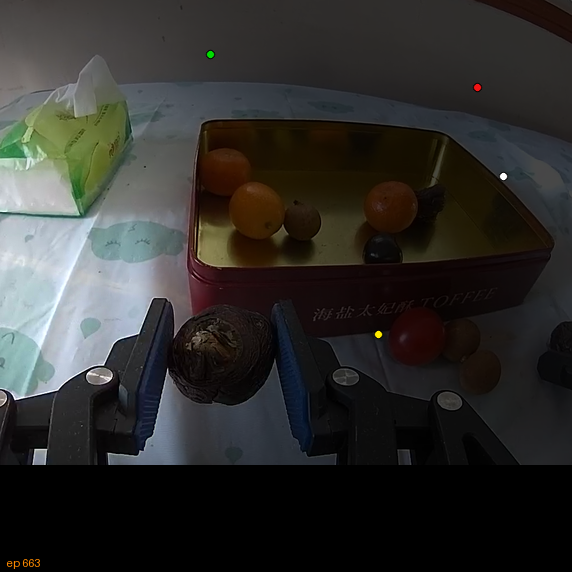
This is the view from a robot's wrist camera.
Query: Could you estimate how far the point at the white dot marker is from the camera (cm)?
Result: ~38.4cm
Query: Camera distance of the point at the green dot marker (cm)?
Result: ~62.4cm
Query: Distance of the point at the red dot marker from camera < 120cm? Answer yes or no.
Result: Yes
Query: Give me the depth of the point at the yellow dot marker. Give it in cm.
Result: ~18.9cm
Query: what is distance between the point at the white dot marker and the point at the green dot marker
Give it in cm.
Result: ~55.7cm
